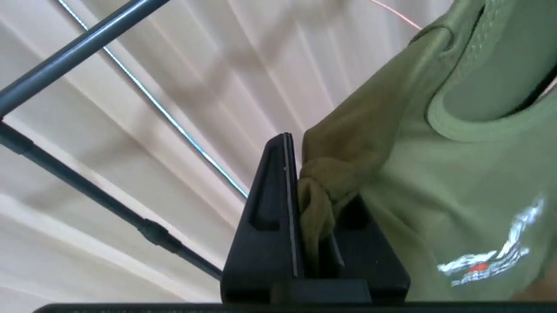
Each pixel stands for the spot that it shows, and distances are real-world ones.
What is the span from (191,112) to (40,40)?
10.69 inches

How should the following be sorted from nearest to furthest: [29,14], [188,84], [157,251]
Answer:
1. [29,14]
2. [188,84]
3. [157,251]

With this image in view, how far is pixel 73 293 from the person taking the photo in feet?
2.598

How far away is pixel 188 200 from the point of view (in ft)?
2.497

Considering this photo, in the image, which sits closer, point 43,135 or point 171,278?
point 43,135

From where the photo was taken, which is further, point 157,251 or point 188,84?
point 157,251

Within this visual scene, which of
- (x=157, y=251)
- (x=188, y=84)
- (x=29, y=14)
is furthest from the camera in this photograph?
(x=157, y=251)

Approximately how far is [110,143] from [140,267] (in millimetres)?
427

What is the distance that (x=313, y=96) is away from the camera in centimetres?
75.2

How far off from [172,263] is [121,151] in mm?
444

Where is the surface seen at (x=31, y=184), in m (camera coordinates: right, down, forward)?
(-0.490, 0.056, 0.562)

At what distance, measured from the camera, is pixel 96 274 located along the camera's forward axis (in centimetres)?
76.7

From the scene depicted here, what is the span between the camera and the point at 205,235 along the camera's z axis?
859 mm

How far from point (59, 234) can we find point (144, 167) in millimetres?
256

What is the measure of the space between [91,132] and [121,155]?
0.247 ft

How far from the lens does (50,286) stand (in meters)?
0.747

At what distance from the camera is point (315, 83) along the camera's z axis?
0.729 metres

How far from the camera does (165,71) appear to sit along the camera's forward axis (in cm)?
54.7

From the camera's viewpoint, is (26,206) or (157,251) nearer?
(26,206)

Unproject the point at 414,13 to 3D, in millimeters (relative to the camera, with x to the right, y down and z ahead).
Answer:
(356, -371, 728)

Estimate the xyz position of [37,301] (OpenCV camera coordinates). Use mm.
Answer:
(-639, 388, 752)

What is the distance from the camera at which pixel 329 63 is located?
708 millimetres

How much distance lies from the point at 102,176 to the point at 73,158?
6.8 centimetres
